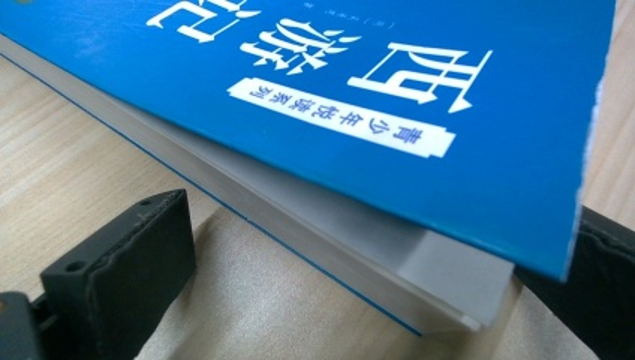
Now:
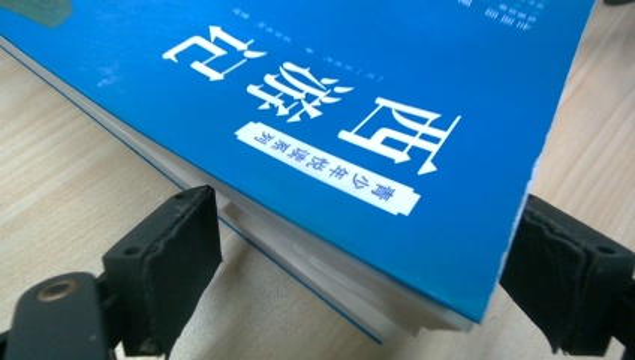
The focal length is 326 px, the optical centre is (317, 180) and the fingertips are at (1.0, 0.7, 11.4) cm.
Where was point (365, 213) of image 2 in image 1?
[387, 159]
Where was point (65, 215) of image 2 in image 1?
[46, 209]
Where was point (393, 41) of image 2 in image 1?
out of view
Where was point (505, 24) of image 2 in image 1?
out of view
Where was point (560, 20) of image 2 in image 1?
out of view
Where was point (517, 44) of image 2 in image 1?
out of view
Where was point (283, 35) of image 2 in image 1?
out of view
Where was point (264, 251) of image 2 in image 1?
[271, 233]
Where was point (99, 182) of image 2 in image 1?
[85, 172]
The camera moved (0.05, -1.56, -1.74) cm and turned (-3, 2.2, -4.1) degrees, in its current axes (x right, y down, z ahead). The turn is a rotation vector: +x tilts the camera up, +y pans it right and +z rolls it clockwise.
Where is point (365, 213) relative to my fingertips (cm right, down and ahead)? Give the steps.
In image 1: (387, 159)
Lens distortion: small
Corrected for the turn = (387, 159) rotated by (3, -2.2, 4.1) degrees = (376, 147)
Shift in y = 147 − 213 = -66 px
Pixels from centre = 147 − 180 = -33 px
Depth = (focal length × move down − pixels from centre × move ahead) / shift = (326 × (-1.56) − (-33) × (-1.74)) / (-66) = (-508.56 − 57.42) / (-66) = -565.98 / (-66) = 8.6 cm
Right of the camera = (x − centre x) × depth / focal length = (365 − 317) × 8.6 / 326 = 1.3 cm
Down from the camera = (y − centre y) × depth / focal length = (213 − 180) × 8.6 / 326 = 0.9 cm
Offset = (right, down, depth) − fingertips = (1.3, 0.9, 8.6) − (1.0, 0.7, 11.4) = (0.3, 0.2, -2.8) cm
Between the fingers? maybe
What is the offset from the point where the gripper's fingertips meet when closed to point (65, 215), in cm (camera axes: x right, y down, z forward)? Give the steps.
In image 1: (46, 209)
Lens distortion: small
Corrected for the turn = (46, 209) rotated by (3, -2.2, 4.1) degrees = (24, 172)
Shift in y = 172 − 215 = -43 px
Pixels from centre = 172 − 180 = -8 px
Depth = (focal length × move down − pixels from centre × move ahead) / shift = (326 × (-1.56) − (-8) × (-1.74)) / (-43) = (-508.56 − 13.92) / (-43) = -522.48 / (-43) = 12.2 cm
Right of the camera ≈ -9.6 cm
Down from the camera ≈ 1.3 cm
Offset = (right, down, depth) − fingertips = (-9.6, 1.3, 12.2) − (1.0, 0.7, 11.4) = (-10.6, 0.6, 0.8) cm
Between the fingers? no
